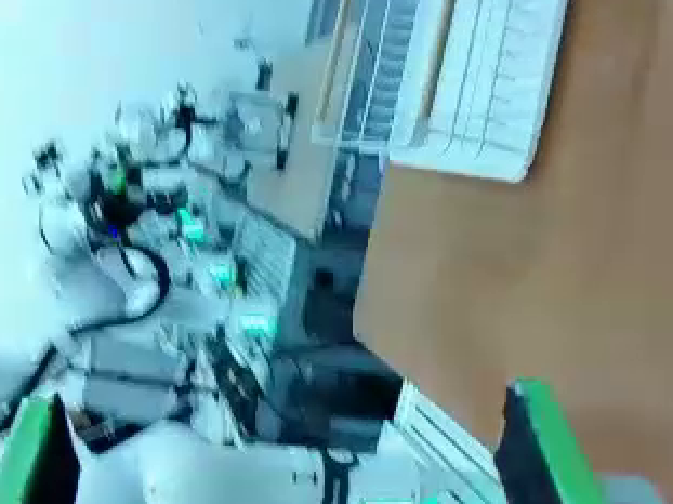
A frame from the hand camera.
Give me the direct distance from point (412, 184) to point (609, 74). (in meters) around 0.449 m
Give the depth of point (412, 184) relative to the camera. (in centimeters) around 111.0 cm
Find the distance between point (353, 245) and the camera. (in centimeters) around 221.6 cm
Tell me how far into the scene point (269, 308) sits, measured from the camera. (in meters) around 2.212 m
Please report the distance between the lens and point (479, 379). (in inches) around 32.8 in
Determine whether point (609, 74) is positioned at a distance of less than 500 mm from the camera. no
